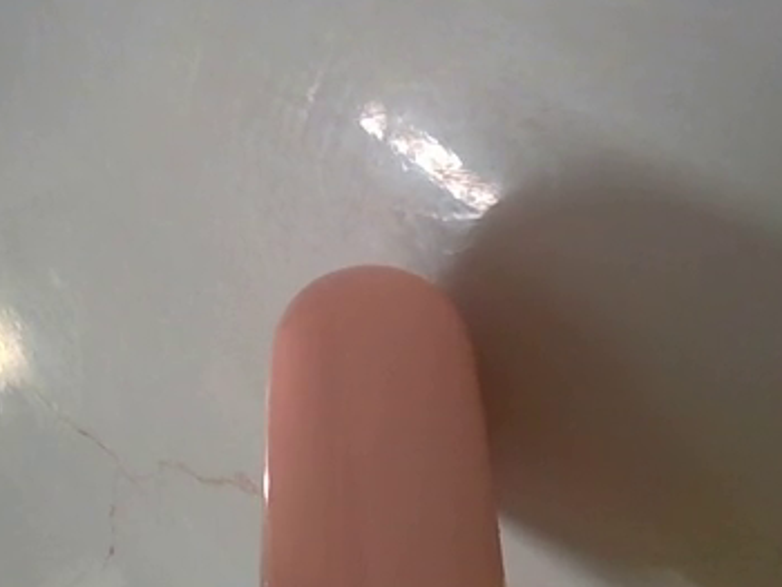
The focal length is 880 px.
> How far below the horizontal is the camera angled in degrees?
42°
